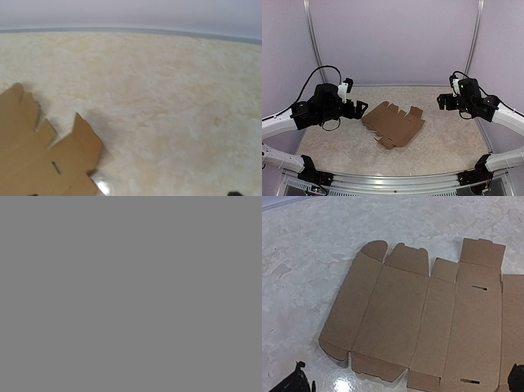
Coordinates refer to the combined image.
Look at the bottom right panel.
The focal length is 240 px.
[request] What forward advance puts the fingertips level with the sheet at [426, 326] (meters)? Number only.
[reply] 0.231
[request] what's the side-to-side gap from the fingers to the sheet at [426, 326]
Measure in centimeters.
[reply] 3.2 to the right
